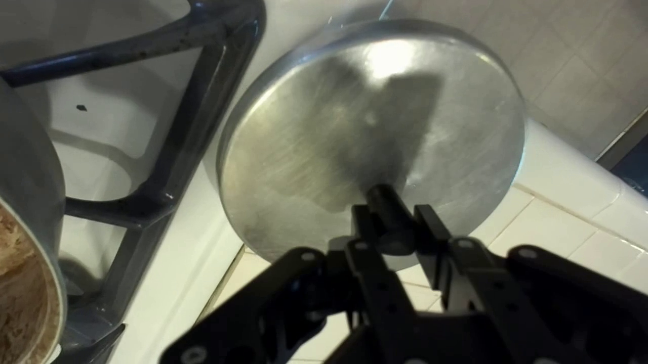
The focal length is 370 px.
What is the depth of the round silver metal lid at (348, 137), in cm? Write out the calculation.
Actual size ≈ 14.0 cm
Opposite edges: (219, 155), (525, 113)
Size in the image = √((525 - 219)² + (155 - 113)²) = 309 px
Distance from the camera = focal length × actual size / size in the image = 370 × 14.0 / 309 = 16.8 cm
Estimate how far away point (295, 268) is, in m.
0.112
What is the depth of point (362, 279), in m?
0.100
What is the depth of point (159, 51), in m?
0.137
